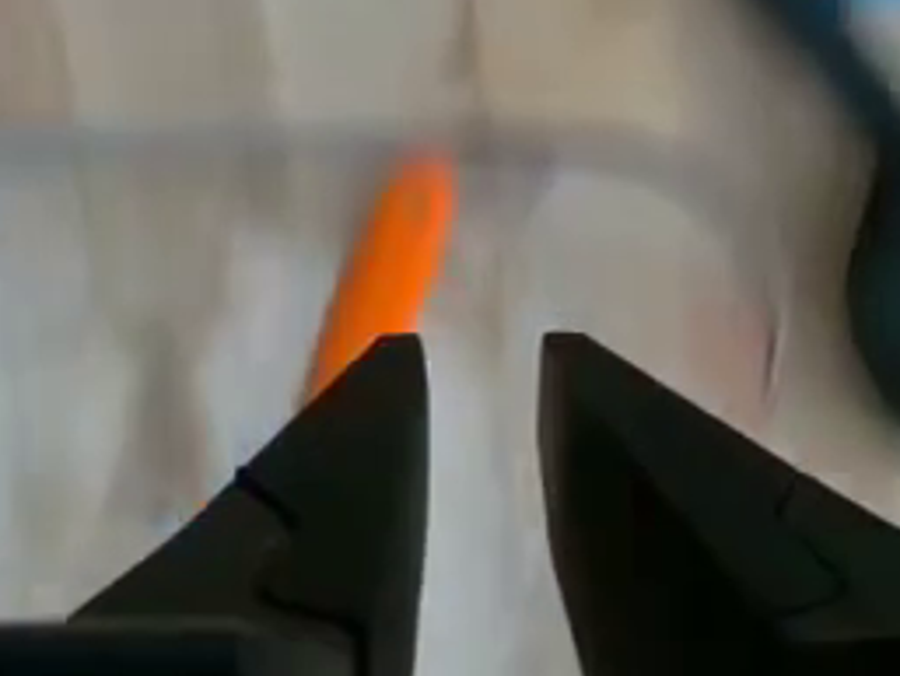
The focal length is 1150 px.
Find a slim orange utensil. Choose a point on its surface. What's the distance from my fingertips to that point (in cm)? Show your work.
Where the fingertips would meet: pixel (506, 395), depth ≈ 10.9 cm
Slim orange utensil: pixel (390, 274), depth ≈ 25.6 cm
Ahead = object depth - fingertip depth = 25.6 - 10.9 = 14.7 cm
Right of the fingertips ≈ -1.2 cm
Down from the fingertips ≈ -0.2 cm
Straight-line distance = √(ahead² + right² + down²) = √(14.7² + (-1.2)² + (-0.2)²) = 14.8 cm
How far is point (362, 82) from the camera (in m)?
0.255
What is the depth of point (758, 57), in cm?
26.3
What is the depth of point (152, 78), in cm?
25.0
